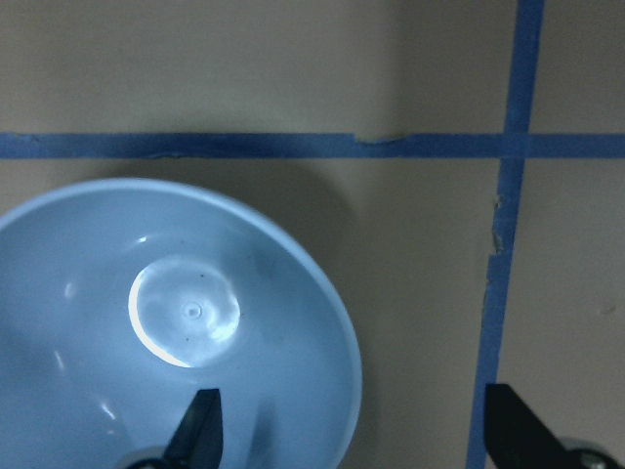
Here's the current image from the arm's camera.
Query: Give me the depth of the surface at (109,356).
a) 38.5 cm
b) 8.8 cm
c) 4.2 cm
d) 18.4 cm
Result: d)
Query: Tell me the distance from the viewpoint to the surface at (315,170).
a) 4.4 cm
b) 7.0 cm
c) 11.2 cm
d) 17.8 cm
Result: d)
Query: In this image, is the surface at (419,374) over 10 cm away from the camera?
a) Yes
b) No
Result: a)
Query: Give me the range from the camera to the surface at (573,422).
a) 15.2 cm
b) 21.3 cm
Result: b)
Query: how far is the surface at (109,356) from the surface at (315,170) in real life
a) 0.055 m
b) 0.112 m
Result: b)
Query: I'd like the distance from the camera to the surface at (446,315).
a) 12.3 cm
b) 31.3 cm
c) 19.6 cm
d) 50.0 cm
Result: c)
